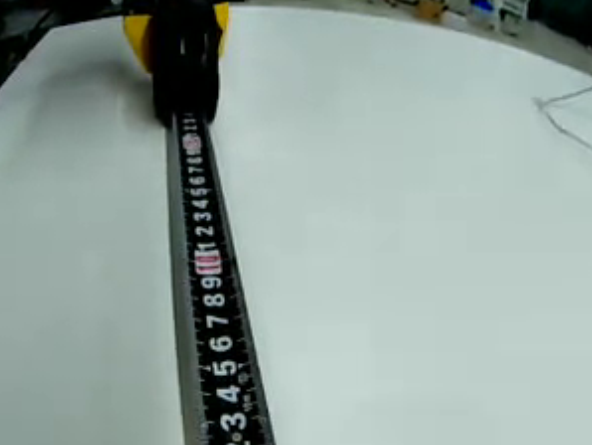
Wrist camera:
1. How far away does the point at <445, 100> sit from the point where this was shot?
0.363 m
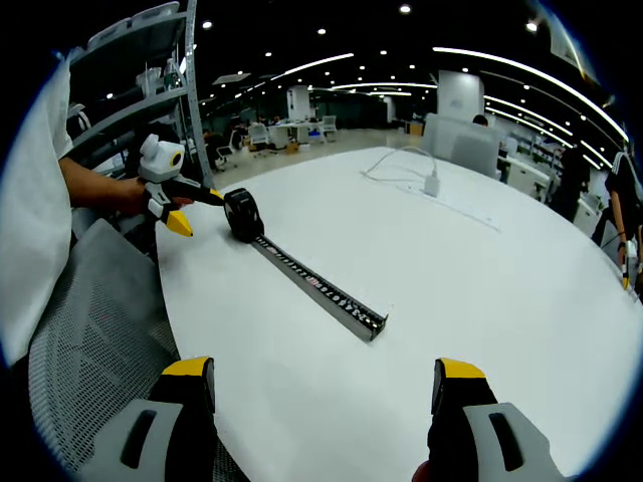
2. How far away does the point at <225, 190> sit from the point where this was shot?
0.623 m
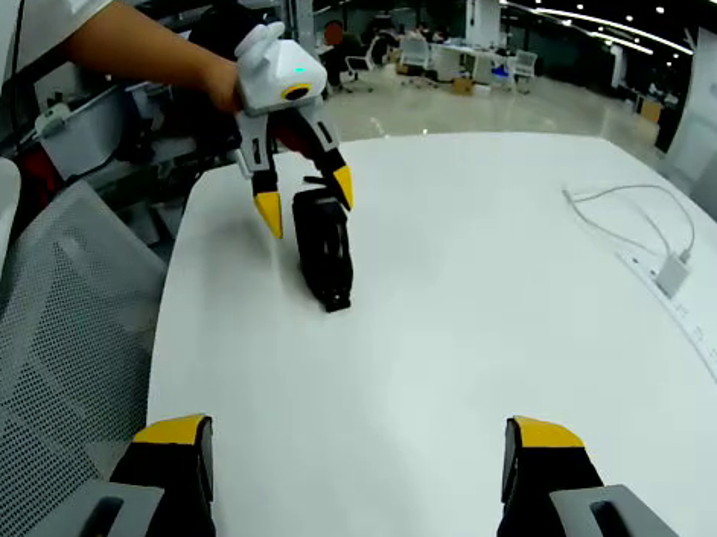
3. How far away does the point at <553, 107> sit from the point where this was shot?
3.350 m
